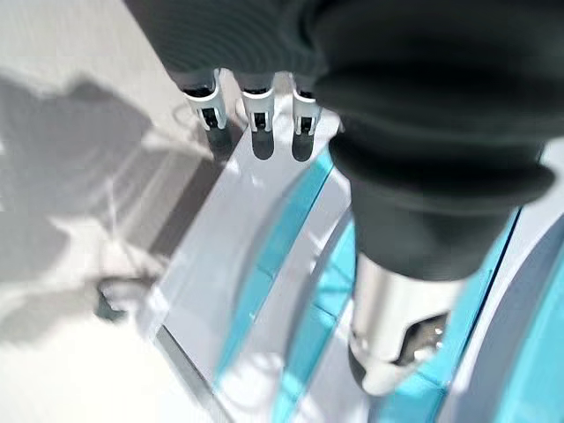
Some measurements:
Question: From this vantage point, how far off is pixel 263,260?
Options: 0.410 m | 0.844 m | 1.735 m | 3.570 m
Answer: 0.410 m

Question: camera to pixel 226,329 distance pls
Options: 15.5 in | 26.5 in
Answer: 15.5 in

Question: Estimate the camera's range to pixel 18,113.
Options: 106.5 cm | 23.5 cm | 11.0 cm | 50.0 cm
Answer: 50.0 cm

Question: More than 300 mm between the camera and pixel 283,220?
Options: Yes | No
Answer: Yes

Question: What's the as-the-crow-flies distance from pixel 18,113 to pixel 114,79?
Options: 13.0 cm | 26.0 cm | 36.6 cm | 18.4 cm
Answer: 18.4 cm

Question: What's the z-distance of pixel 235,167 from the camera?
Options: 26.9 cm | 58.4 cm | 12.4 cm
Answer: 58.4 cm

